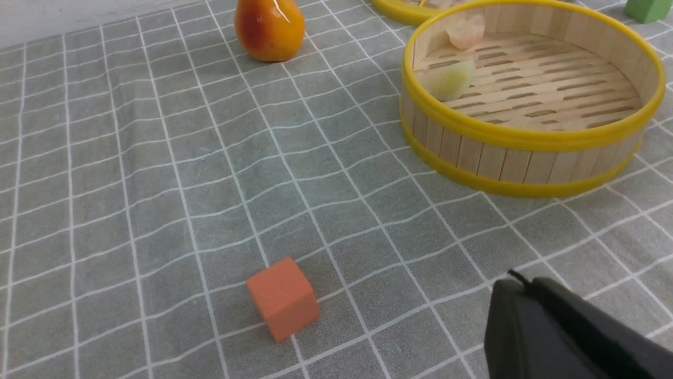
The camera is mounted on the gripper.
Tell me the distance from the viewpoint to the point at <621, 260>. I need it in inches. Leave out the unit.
14.4
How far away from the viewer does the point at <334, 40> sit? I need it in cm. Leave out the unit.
59.9
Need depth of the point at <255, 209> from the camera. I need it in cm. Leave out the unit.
41.2
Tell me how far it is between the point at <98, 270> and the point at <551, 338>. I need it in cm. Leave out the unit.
37.4
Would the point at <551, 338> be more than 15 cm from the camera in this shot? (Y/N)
N
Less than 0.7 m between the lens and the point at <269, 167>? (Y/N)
Y
